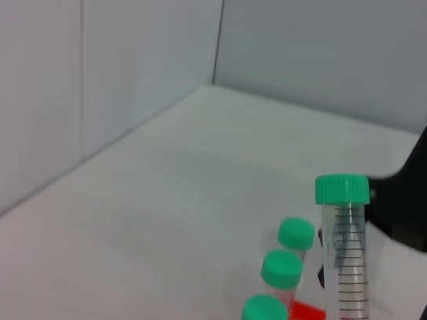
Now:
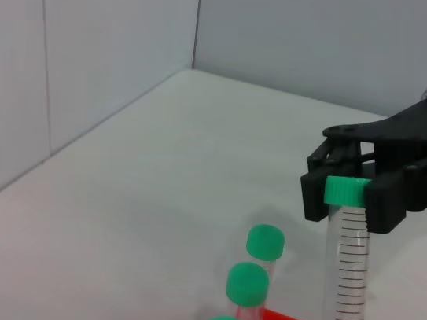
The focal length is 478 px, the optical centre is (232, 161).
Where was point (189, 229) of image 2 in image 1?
[216, 232]
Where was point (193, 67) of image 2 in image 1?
[213, 82]
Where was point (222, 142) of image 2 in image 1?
[243, 152]
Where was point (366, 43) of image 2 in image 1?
[382, 58]
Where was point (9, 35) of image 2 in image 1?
[49, 47]
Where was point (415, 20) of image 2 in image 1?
out of view
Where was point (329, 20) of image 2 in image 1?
[345, 37]
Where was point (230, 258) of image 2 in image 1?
[255, 259]
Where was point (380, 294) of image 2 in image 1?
[402, 295]
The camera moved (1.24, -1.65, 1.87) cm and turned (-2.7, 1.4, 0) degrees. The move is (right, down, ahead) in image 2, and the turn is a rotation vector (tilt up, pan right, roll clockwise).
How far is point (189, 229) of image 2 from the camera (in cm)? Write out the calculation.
In image 1: (216, 232)
Lens distortion: small
Corrected for the turn = (216, 232) rotated by (2.7, -1.4, 0) degrees = (204, 209)
Parallax in y = 209 - 229 = -20 px
Pixels from centre = 209 - 161 = 48 px
Depth = (focal length * move down - pixels from centre * move ahead) / parallax = (478 * (-1.65) - 48 * 1.87) / (-20) = (-788.7 - 89.76) / (-20) = -878.46 / (-20) = 43.9 cm
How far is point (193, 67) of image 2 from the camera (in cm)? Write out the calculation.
In image 1: (213, 82)
Lens distortion: small
Corrected for the turn = (213, 82) rotated by (2.7, -1.4, 0) degrees = (201, 59)
Parallax in x = 201 - 193 = 8 px, too small to triangulate
Depth by eye ≈ 82.3 cm
